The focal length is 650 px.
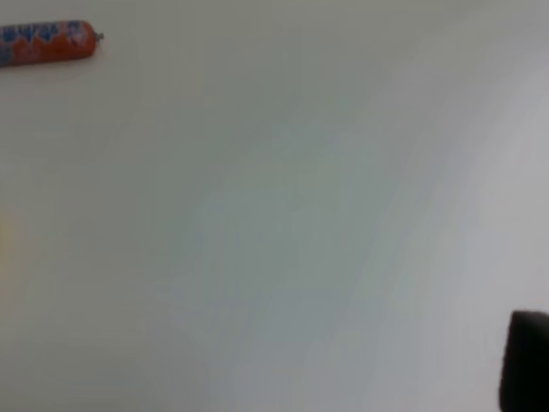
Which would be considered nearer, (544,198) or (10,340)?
(10,340)

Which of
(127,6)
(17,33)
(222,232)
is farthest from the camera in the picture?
(127,6)

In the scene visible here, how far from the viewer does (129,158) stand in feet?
1.444

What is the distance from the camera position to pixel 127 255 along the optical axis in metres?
0.400

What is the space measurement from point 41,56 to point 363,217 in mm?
256

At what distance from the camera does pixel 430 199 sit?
0.428 metres

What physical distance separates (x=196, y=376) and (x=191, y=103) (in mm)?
200

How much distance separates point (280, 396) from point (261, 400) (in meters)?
0.011

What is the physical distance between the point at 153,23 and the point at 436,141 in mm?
234

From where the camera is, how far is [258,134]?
0.454 metres

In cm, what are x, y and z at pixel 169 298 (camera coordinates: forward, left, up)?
(38.5, 6.2, -5.5)

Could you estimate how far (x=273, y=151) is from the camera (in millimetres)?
447

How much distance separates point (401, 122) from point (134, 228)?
0.200m

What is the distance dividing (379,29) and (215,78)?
0.136 meters

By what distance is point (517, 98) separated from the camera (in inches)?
18.84

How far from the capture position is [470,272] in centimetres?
39.9

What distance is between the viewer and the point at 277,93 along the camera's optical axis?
47.5cm

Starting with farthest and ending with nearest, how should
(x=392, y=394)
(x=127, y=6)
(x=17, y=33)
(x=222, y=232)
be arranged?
(x=127, y=6)
(x=17, y=33)
(x=222, y=232)
(x=392, y=394)

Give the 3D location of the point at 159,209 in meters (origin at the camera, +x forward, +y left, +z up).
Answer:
(0.419, 0.074, -0.002)

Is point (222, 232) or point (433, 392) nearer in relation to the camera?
point (433, 392)

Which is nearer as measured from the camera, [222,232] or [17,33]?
[222,232]

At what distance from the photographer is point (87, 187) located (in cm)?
42.7

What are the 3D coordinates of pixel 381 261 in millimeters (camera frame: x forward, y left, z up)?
(402, -66, -35)
